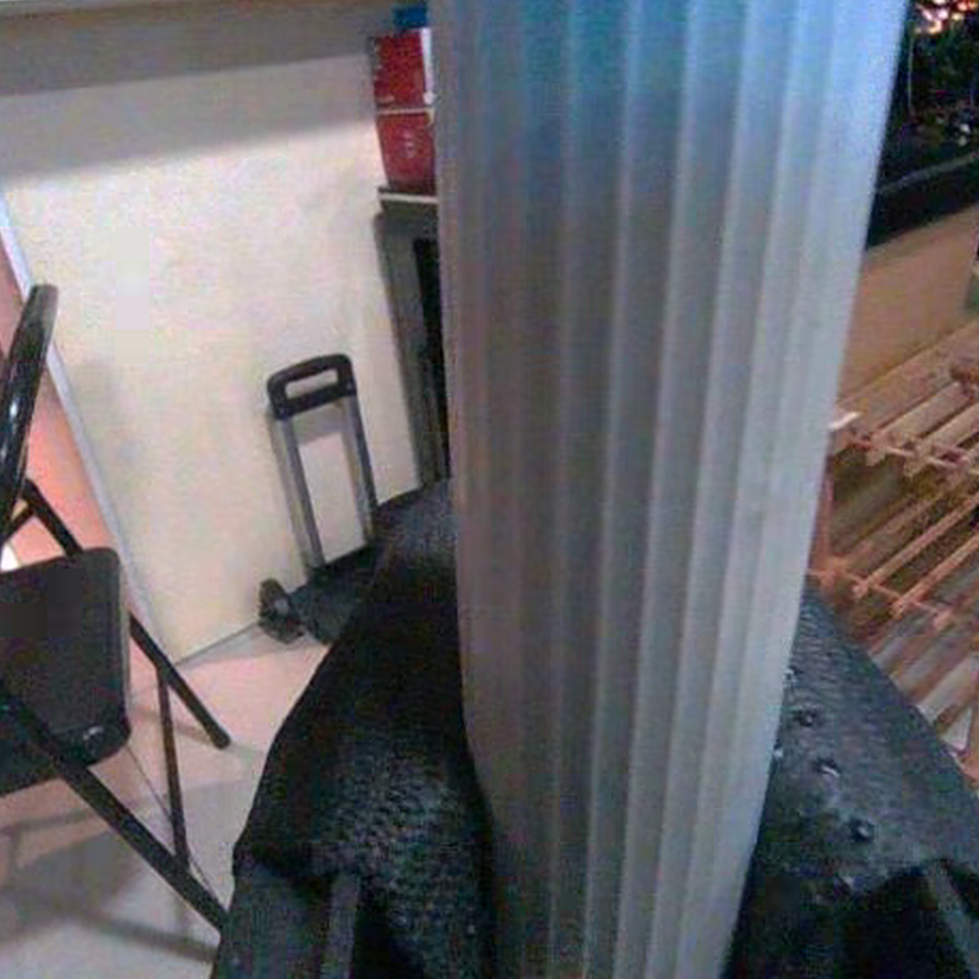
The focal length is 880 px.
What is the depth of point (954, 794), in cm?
6.1
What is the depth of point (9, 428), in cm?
73.1
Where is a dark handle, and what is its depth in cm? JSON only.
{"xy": [285, 402], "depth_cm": 134.0}
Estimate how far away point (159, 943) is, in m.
0.960
